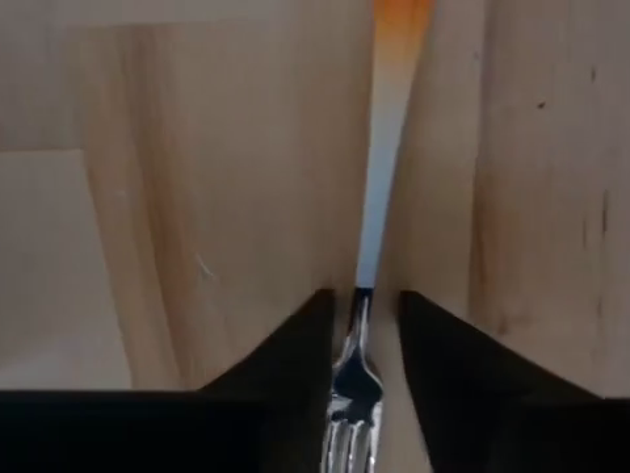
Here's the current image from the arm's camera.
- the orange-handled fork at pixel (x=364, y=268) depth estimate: 0.106 m
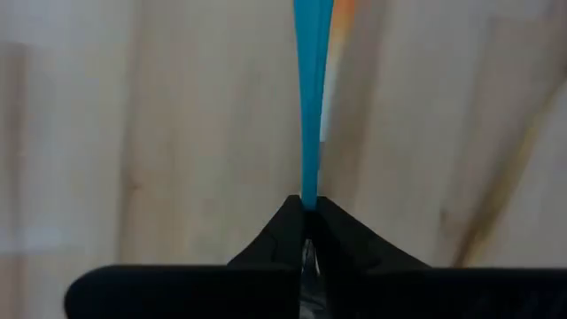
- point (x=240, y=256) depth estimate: 0.062 m
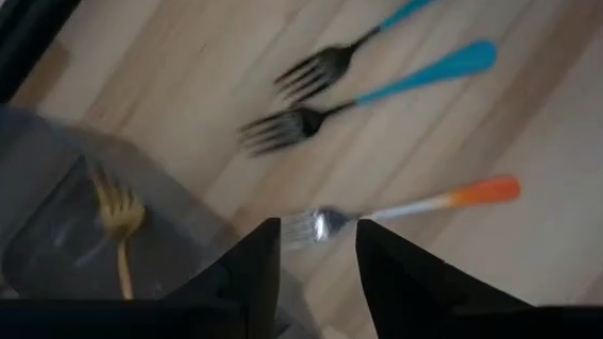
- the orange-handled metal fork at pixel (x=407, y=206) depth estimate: 0.225 m
